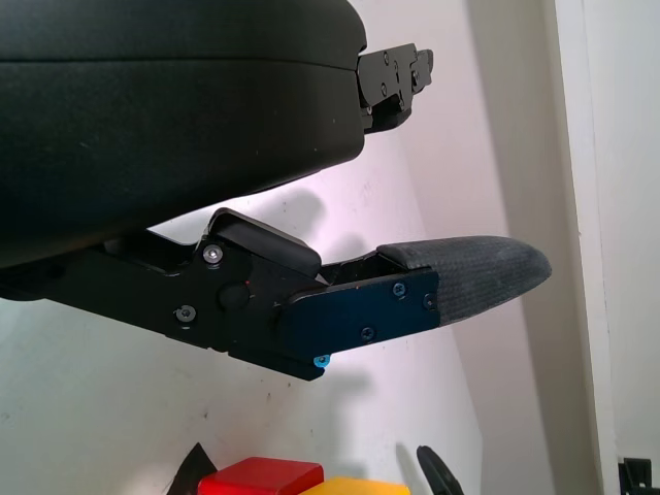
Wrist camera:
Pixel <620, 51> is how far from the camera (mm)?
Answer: 416
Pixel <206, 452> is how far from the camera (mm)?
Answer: 211
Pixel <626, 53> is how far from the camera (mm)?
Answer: 415
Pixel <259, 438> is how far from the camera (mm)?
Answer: 247
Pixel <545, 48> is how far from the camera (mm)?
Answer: 439
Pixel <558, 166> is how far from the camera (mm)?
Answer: 488
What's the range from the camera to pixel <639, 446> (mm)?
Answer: 623
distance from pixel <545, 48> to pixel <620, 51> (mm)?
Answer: 71
